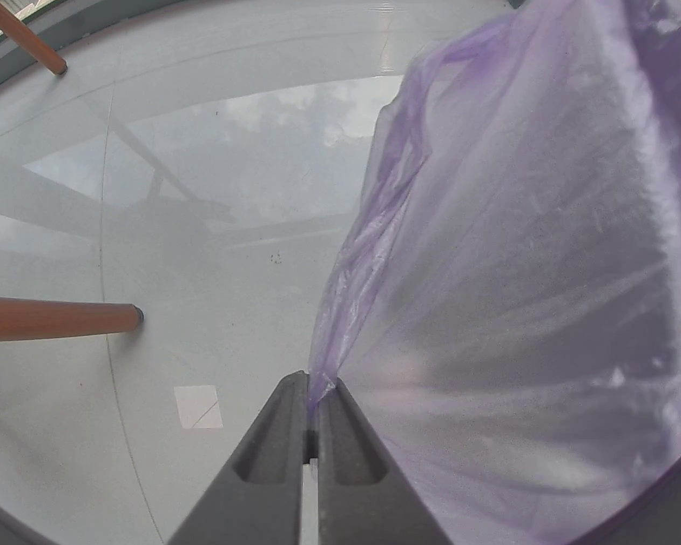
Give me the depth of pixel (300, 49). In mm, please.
roughly 271 mm

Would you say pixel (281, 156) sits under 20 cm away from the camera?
no

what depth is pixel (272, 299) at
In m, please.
roughly 0.255 m

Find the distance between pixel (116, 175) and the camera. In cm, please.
roughly 24.3 cm

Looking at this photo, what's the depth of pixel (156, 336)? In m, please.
roughly 0.242 m

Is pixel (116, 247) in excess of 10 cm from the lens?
yes

